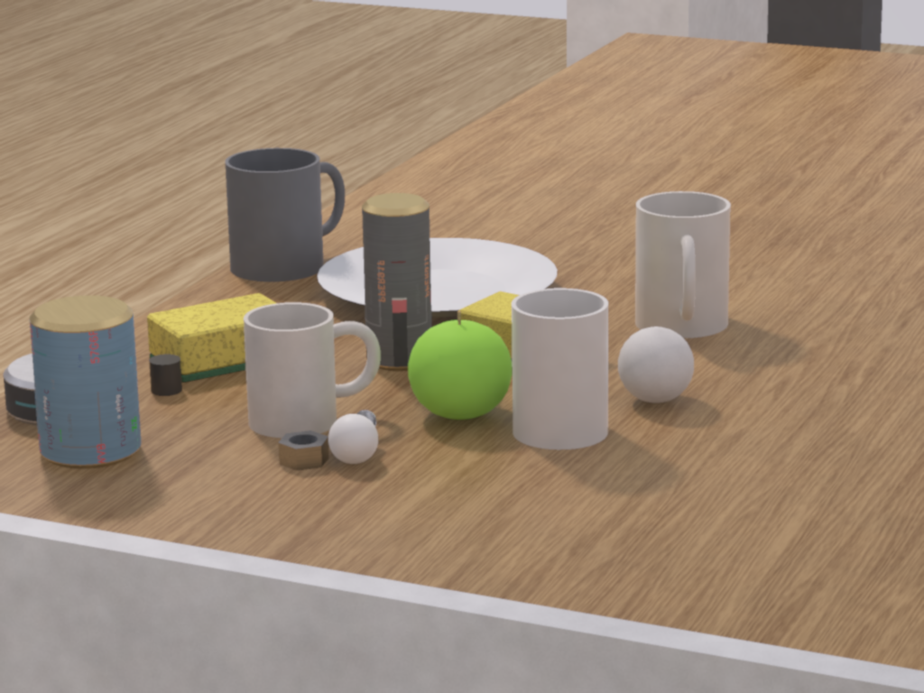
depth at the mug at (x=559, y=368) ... 1.83 metres
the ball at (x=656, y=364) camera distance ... 1.91 metres
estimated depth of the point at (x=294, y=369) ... 1.86 metres
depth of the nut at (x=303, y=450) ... 1.82 metres
